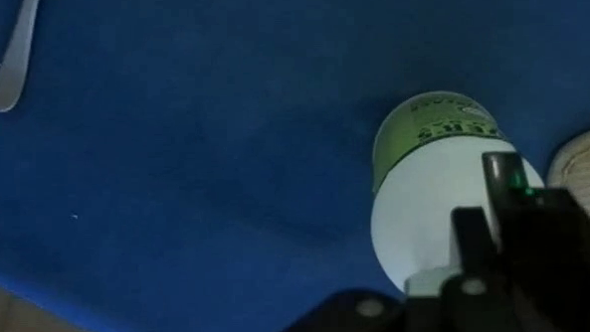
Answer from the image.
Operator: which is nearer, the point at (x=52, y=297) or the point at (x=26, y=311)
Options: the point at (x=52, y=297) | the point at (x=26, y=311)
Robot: the point at (x=52, y=297)
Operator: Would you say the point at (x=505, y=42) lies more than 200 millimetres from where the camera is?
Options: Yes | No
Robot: Yes
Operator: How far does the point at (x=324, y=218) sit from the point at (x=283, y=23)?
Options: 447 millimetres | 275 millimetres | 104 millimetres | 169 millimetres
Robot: 104 millimetres
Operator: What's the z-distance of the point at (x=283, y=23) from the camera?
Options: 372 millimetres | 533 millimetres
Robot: 372 millimetres
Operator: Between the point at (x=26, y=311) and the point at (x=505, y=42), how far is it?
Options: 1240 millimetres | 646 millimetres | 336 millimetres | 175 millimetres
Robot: 1240 millimetres
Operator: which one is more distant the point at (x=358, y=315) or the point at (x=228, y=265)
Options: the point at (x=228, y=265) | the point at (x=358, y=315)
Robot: the point at (x=228, y=265)
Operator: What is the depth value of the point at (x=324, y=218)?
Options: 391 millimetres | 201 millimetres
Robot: 391 millimetres
